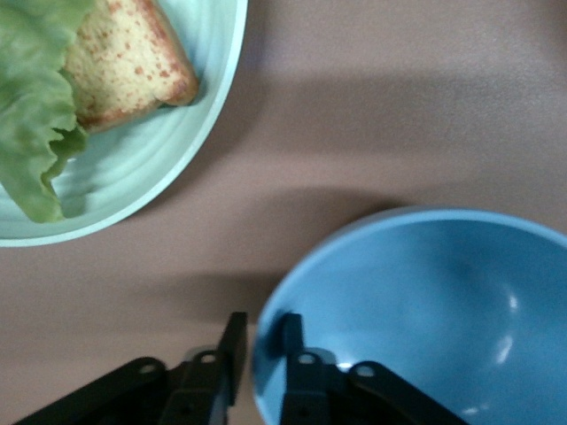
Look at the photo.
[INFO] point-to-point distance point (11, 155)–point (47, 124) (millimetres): 20
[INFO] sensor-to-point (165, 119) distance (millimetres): 143
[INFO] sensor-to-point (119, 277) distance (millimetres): 175
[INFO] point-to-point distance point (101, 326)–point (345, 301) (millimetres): 131
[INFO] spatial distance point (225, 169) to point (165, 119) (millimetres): 33
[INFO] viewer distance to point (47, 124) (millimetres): 113
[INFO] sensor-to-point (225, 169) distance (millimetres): 157
